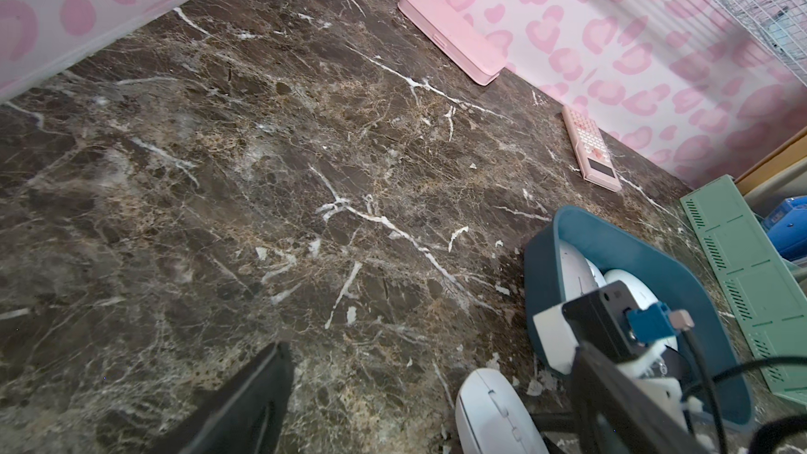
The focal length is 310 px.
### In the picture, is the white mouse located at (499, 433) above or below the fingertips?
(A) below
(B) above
(A)

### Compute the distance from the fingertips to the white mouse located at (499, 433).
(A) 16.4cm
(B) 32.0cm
(A)

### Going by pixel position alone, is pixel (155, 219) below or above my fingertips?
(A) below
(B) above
(B)

